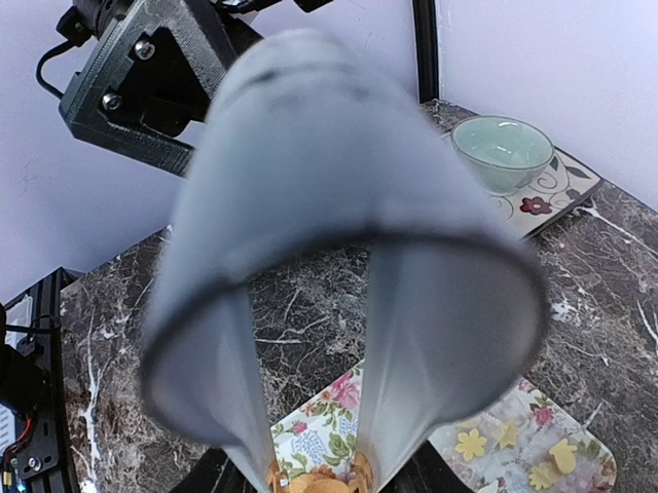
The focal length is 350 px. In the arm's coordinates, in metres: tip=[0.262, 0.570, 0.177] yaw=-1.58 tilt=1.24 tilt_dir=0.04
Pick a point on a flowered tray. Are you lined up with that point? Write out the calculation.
Flowered tray: at (524, 446)
Where the gripper would land if lowered straight down: (356, 486)
Error right in the image: about 0.124 m
Error up in the image: about 0.009 m
Image right, in the arm's axes = (cos(yaw), sin(yaw)) = (cos(-1.58), sin(-1.58)) = (-0.009, -1.000)
Image up, in the arm's axes = (-sin(yaw), cos(yaw)) = (1.000, -0.009)
Move = error right * image right + error up * image up = 0.124 * (-0.009, -1.000) + 0.009 * (1.000, -0.009) = (0.008, -0.124) m
New position = tip + move = (0.262, 0.570) + (0.008, -0.124) = (0.270, 0.446) m
Length of the move = sqrt(0.008^2 + (-0.124)^2) = 0.124 m
Lined up (within 0.02 m)? 0.124 >= 0.02, so no
